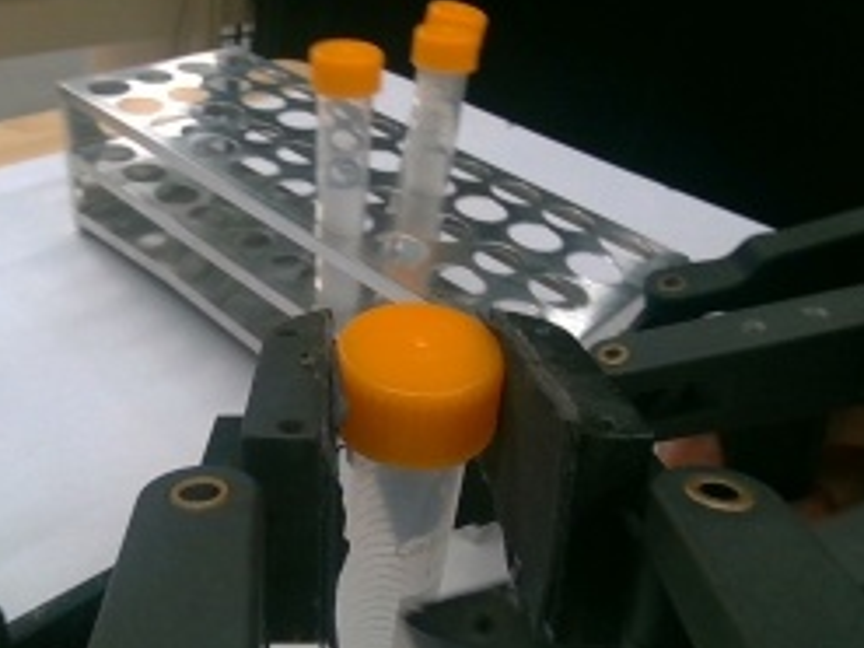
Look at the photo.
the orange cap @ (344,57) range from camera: 21.5 cm.
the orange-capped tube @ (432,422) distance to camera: 9.0 cm.
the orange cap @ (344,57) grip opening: 2.0 cm.
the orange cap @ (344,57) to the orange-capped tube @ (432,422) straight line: 15.7 cm.
